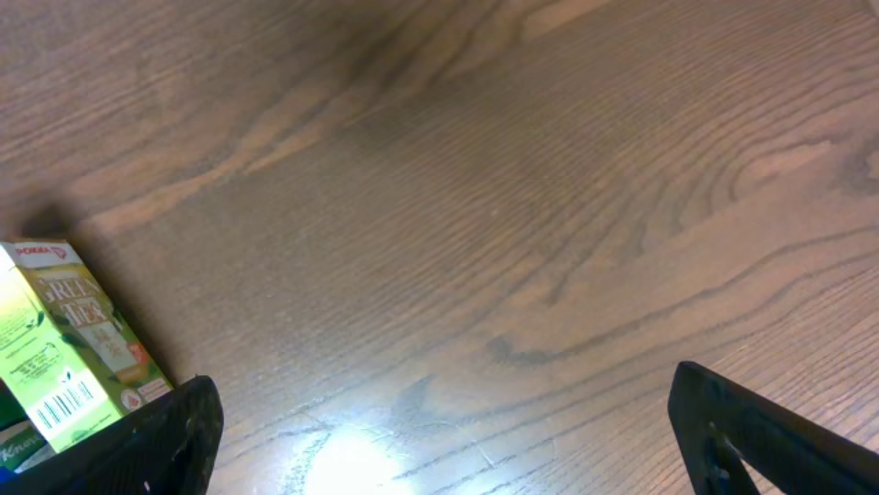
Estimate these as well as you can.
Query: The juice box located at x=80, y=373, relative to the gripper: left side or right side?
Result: Left.
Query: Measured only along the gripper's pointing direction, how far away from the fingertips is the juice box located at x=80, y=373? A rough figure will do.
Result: 113mm.
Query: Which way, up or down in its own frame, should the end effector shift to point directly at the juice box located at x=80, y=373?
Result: Down.
